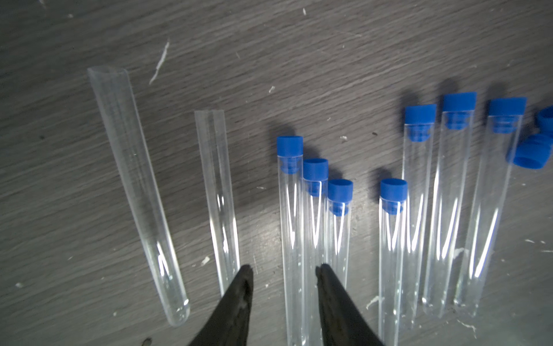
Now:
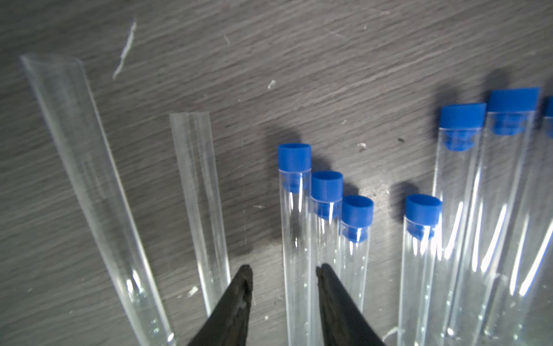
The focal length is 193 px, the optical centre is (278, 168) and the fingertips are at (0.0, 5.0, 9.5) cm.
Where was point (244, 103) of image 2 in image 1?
[250, 104]
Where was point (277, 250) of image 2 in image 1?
[276, 225]
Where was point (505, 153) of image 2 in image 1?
[458, 145]
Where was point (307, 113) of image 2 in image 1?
[299, 112]
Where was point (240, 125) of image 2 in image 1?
[247, 121]
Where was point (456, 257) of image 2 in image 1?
[424, 232]
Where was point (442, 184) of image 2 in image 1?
[409, 170]
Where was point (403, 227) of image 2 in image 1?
[379, 206]
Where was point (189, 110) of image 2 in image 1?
[208, 108]
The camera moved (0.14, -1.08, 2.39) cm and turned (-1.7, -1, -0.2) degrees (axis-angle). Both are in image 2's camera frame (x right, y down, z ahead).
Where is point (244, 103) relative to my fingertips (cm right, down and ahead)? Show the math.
Match in image 1: (250, 104)
Lens distortion: small
Corrected for the turn = (250, 104) rotated by (1.7, 1, 0.2) degrees = (253, 98)
Disparity in x = 253 - 244 = 9 px, too small to triangulate
Depth by eye ≈ 8.9 cm
Right of the camera ≈ -1.6 cm
Down from the camera ≈ -2.8 cm
From the fingertips = (right, down, depth) - fingertips = (-1.6, -2.8, 8.9) - (0.0, 5.0, 9.5) = (-1.6, -7.8, -0.6) cm
Is that point where the fingertips would close? no
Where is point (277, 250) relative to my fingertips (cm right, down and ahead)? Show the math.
Match in image 1: (276, 225)
Lens distortion: small
Corrected for the turn = (276, 225) rotated by (1.7, 1, 0.2) degrees = (279, 219)
Disparity in y = 219 - 250 = -31 px
Pixels from centre = 219 - 168 = 51 px
Depth = (focal length * move down - pixels from centre * move ahead) / disparity = (193 * (-1.08) - 51 * 2.39) / (-31) = (-208.44 - 121.89) / (-31) = -330.33 / (-31) = 10.7 cm
Right of the camera ≈ -0.1 cm
Down from the camera ≈ 4.2 cm
From the fingertips = (right, down, depth) - fingertips = (-0.1, 4.2, 10.7) - (0.0, 5.0, 9.5) = (-0.1, -0.8, 1.2) cm
Is that point where the fingertips would close? maybe
